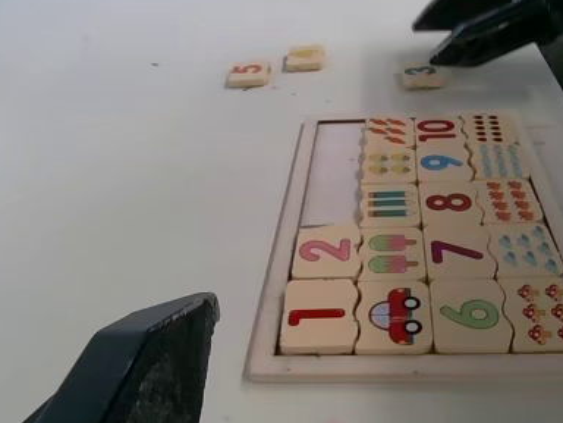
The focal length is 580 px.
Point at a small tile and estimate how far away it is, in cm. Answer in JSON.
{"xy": [395, 319], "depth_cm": 21.5}
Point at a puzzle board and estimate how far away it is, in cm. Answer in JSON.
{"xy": [424, 260], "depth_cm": 24.1}
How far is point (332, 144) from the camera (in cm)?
32.9
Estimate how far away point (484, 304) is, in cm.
21.9
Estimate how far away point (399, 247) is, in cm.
24.8
